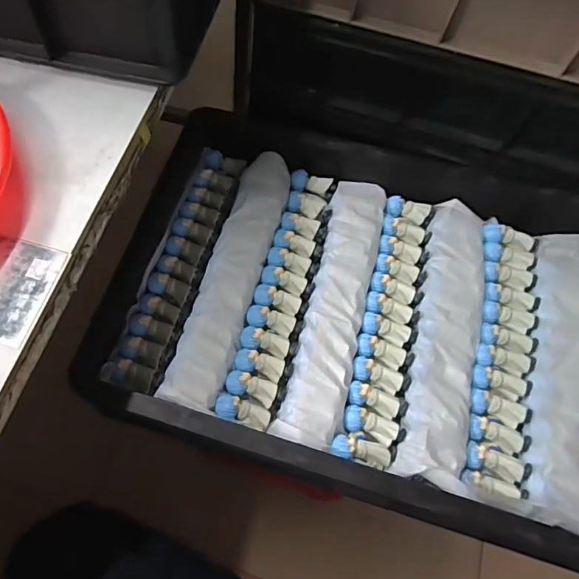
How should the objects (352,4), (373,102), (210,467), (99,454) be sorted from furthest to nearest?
(210,467), (99,454), (373,102), (352,4)

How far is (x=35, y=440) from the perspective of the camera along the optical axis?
2.532 ft

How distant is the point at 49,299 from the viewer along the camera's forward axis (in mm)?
312

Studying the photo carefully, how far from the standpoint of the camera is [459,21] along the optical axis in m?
0.56

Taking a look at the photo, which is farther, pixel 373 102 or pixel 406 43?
pixel 373 102

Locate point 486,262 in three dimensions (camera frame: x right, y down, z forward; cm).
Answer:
(23.1, -2.8, 60.3)

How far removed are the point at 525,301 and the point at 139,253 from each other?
0.45m

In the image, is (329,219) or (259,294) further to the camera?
(329,219)

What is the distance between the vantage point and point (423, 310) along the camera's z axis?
56.0cm

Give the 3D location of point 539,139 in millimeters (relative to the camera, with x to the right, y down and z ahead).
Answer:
(309, -185, 659)

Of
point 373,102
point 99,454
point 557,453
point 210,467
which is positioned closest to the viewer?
point 557,453

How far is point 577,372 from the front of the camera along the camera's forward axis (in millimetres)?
533

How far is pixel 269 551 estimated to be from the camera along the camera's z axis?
0.93 meters

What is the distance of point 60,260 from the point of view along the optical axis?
324 millimetres

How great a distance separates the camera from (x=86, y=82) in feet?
1.32

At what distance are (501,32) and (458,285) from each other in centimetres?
27.5

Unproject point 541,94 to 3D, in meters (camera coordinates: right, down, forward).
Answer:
(0.286, -0.224, 0.611)

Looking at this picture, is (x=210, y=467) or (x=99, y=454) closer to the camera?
(x=99, y=454)

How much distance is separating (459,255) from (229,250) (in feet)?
0.89

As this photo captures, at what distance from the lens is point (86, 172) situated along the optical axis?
1.195ft

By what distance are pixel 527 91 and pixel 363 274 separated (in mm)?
293

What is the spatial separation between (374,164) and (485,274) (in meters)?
0.19

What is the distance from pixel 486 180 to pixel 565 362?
23.3cm
